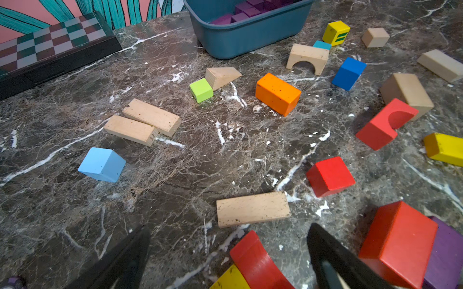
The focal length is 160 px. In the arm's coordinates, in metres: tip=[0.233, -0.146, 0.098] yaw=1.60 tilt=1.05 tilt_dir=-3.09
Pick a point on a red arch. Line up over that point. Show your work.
Red arch: pixel (255, 260)
Going straight down, the gripper lands at: (231, 241)
Gap right in the image ~ 0.022 m
Gap up in the image ~ -0.015 m
Image right, in the arm's axes = (cos(yaw), sin(yaw)) = (cos(1.60), sin(1.60)) = (-0.029, 1.000)
Image up, in the arm's axes = (-sin(yaw), cos(yaw)) = (-1.000, -0.029)
Move = gap right * image right + gap up * image up = 0.022 * (-0.029, 1.000) + (-0.015) * (-1.000, -0.029) = (0.014, 0.022) m
Goal = tip + move = (0.233, -0.146) + (0.014, 0.022) = (0.247, -0.124) m
Distance to move = sqrt(0.014**2 + 0.022**2) = 0.026 m
Lined up to begin with (within 0.02 m)? 0.026 >= 0.02, so no
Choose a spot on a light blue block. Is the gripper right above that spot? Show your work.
Light blue block: pixel (102, 163)
Going straight down, the gripper lands at: (231, 241)
Gap right in the image ~ -0.146 m
Gap up in the image ~ 0.072 m
Image right, in the arm's axes = (cos(yaw), sin(yaw)) = (cos(1.60), sin(1.60)) = (-0.029, 1.000)
Image up, in the arm's axes = (-sin(yaw), cos(yaw)) = (-1.000, -0.029)
Move = gap right * image right + gap up * image up = -0.146 * (-0.029, 1.000) + 0.072 * (-1.000, -0.029) = (-0.068, -0.148) m
Goal = tip + move = (0.233, -0.146) + (-0.068, -0.148) = (0.165, -0.294) m
Distance to move = sqrt((-0.068)**2 + (-0.148)**2) = 0.163 m
Lined up (within 0.02 m)? 0.163 >= 0.02, so no
